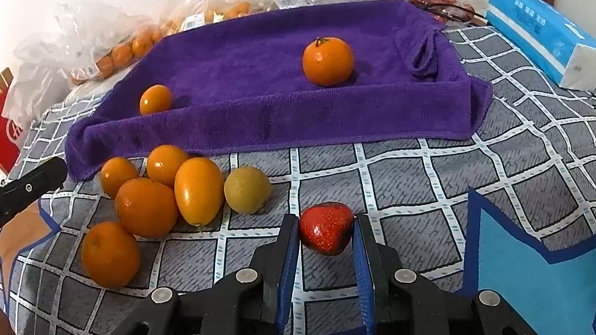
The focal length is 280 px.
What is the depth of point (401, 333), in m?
0.06
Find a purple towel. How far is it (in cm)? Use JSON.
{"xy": [266, 79], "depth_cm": 25.1}
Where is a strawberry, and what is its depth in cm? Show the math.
Location: (325, 227)
Opposite edges: (321, 254), (329, 201)
Span in pixels = √((329 − 321)² + (254 − 201)²) = 54 px
Physical span ≈ 2.2 cm
Depth = focal length × physical span / span in pixels = 280 × 2.2 / 54 = 11.4 cm
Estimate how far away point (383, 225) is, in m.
0.14
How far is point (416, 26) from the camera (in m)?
0.25
